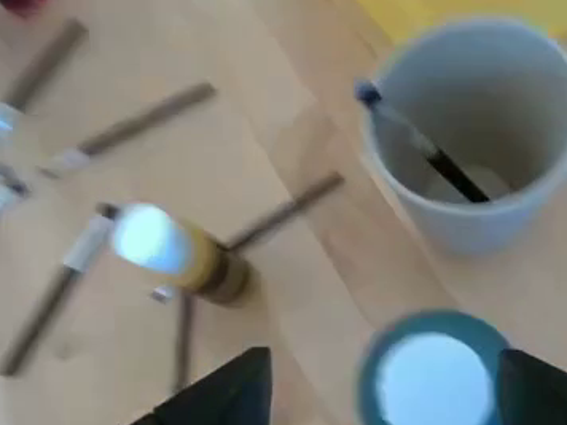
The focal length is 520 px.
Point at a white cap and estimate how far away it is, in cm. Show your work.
Location: (150, 241)
Edge pixels: (116, 223), (191, 253)
Apparent size = √((191 - 116)² + (253 - 223)²) = 81 px
True size ≈ 3.5 cm
Depth = focal length × true size / apparent size = 520 × 3.5 / 81 = 22.5 cm
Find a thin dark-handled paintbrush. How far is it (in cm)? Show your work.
Location: (91, 241)
Edge pixels: (3, 374), (113, 206)
Apparent size = √((113 - 3)² + (374 - 206)²) = 201 px
True size ≈ 13.3 cm
Depth = focal length × true size / apparent size = 520 × 13.3 / 201 = 34.4 cm
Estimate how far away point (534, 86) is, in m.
0.213
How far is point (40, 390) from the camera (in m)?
0.331
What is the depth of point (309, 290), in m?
0.305
